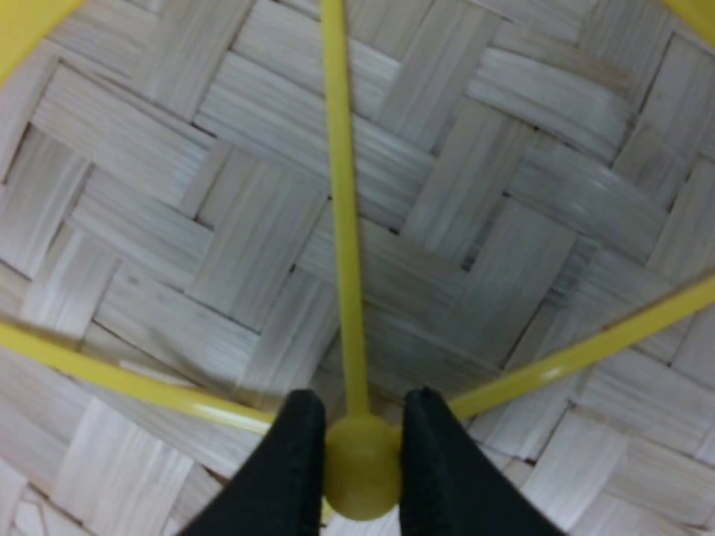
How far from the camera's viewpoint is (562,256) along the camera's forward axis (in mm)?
138

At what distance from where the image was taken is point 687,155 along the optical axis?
5.43 inches

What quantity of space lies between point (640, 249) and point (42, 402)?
0.129 m

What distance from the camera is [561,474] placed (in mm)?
128

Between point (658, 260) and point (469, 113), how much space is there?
0.049m

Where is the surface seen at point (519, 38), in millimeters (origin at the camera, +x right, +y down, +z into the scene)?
(33, -46, 137)

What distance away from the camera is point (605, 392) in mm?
137

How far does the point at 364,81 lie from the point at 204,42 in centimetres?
3.5

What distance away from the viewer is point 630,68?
13.7cm

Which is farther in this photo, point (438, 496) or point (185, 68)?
point (185, 68)

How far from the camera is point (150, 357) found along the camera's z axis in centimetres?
14.2

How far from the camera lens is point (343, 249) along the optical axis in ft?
0.449

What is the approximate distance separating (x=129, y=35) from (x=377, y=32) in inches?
2.05

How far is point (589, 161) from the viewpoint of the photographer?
13.8 cm

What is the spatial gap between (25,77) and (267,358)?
0.249 ft

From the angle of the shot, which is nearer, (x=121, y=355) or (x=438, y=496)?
(x=438, y=496)

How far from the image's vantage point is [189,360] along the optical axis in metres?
0.140

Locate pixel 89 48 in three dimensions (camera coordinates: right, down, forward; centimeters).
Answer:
(-5.6, -4.6, 14.1)

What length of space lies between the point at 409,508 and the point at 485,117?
78 mm

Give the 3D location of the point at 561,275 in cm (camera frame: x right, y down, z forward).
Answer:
(4.1, 0.2, 13.8)

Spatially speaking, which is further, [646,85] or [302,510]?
[646,85]
